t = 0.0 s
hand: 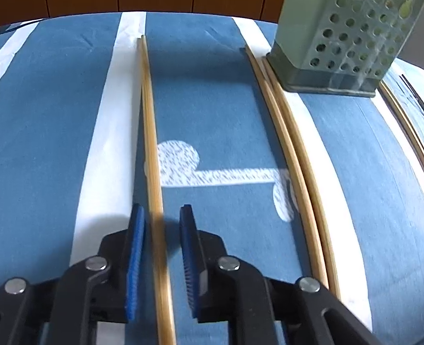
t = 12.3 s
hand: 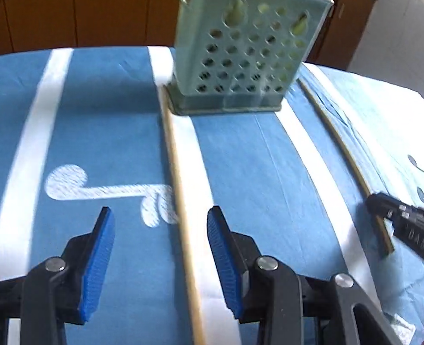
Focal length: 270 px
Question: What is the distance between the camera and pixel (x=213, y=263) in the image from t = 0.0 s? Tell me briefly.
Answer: It's roughly 0.079 metres from the lens.

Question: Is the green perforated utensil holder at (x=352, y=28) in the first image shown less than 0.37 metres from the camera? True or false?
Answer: true

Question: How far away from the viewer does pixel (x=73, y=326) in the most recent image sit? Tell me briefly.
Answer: It's roughly 0.120 metres from the lens.

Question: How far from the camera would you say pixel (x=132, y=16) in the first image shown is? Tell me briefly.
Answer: 0.248 metres.

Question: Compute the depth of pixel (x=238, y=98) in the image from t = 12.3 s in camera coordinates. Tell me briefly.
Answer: I'd say 0.261 metres.

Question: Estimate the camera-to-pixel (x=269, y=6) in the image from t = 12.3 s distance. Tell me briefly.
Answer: Close to 0.178 metres.

